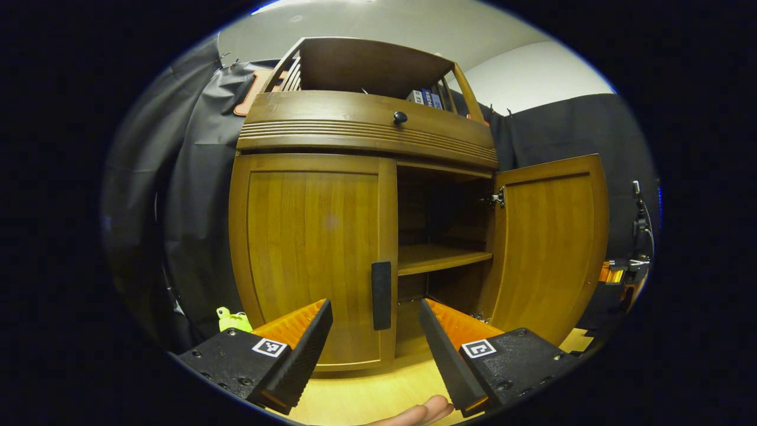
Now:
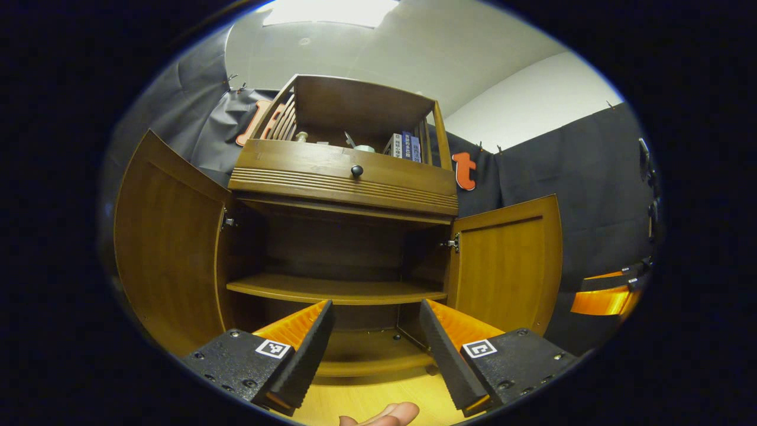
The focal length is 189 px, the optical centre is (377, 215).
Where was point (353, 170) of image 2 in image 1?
[396, 117]
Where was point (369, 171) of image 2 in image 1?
[410, 119]
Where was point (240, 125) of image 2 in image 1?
[237, 96]
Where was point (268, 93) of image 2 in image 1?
[266, 63]
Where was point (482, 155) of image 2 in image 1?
[494, 117]
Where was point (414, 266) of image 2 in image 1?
[447, 227]
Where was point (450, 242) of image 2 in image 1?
[494, 197]
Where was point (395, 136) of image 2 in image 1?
[415, 92]
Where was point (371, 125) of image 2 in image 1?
[384, 85]
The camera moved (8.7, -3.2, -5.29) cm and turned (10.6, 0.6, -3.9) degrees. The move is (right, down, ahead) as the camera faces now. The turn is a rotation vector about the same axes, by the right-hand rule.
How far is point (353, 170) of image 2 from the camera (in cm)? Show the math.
Match in image 1: (396, 117)
Lens distortion: too large to triangulate
Estimated depth ~ 36.8 cm
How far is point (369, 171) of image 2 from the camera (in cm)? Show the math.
Match in image 1: (410, 119)
Lens distortion: too large to triangulate
Estimated depth ~ 39.7 cm
